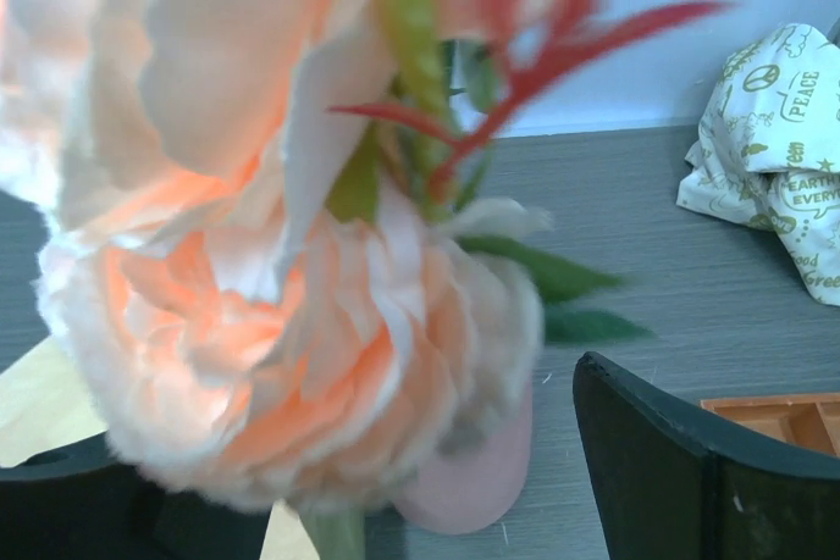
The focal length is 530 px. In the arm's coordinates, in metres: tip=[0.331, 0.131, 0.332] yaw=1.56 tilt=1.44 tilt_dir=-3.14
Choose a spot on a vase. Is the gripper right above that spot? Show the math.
Vase: at (436, 500)
Where the gripper would land: (471, 523)
Gap right in the picture ≈ -0.018 m
Gap up in the picture ≈ 0.003 m
Picture right, in the arm's axes = (cos(yaw), sin(yaw)) = (cos(1.56), sin(1.56)) = (0.011, 1.000)
Picture up, in the arm's axes = (-sin(yaw), cos(yaw)) = (-1.000, 0.011)
Move = gap right * picture right + gap up * picture up = -0.018 * (0.011, 1.000) + 0.003 * (-1.000, 0.011) = (-0.003, -0.018) m
Target = tip + move = (0.331, 0.131) + (-0.003, -0.018) = (0.328, 0.113) m
Length of the move = sqrt((-0.003)^2 + (-0.018)^2) = 0.018 m
Lined up (within 0.02 m)? 0.018 < 0.02, so yes
